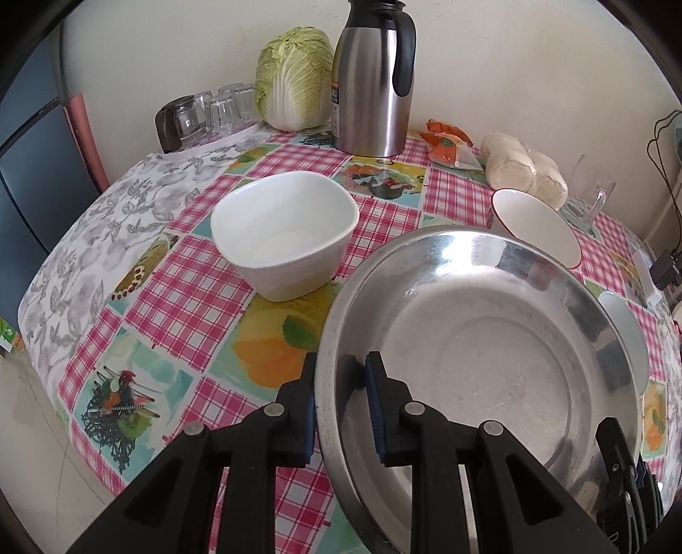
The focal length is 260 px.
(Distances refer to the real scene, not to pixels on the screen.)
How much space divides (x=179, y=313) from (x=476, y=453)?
237 millimetres

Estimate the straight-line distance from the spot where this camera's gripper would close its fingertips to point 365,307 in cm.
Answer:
3.0

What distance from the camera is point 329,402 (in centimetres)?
8.9

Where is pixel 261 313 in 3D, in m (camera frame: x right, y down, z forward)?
(-0.063, 0.017, 0.206)

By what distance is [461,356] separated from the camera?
0.140 meters

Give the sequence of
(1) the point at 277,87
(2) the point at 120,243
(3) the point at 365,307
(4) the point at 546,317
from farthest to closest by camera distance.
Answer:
(1) the point at 277,87
(2) the point at 120,243
(4) the point at 546,317
(3) the point at 365,307

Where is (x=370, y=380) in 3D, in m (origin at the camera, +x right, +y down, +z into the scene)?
(0.012, 0.035, 0.099)

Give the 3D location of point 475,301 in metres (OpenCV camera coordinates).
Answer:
(0.093, 0.006, 0.164)

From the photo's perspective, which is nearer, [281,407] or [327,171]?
[281,407]

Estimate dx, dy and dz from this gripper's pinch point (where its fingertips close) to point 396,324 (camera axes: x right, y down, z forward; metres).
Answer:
(0.033, -0.017, 0.018)

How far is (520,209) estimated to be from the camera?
234mm

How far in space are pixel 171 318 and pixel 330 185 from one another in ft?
0.604

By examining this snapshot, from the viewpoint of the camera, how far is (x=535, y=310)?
16.1 cm

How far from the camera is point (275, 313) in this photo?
206mm

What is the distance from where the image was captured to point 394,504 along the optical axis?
88 millimetres

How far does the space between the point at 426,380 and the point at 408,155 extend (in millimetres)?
373

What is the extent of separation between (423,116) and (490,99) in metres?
0.155

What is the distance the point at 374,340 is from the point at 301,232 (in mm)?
156

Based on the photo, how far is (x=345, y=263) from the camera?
0.780ft

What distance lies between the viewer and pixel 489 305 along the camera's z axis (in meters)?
0.162

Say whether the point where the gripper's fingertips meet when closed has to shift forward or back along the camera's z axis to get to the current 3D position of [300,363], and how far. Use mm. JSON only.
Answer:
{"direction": "forward", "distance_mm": 53}

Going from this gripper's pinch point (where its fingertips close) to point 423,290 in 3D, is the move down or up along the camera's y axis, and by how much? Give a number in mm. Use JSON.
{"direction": "up", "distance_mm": 37}

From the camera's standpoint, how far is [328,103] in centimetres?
37.7

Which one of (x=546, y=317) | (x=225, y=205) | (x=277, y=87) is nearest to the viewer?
(x=546, y=317)

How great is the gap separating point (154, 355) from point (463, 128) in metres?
0.632

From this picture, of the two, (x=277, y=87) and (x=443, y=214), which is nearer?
(x=443, y=214)

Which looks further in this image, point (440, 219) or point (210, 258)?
point (440, 219)
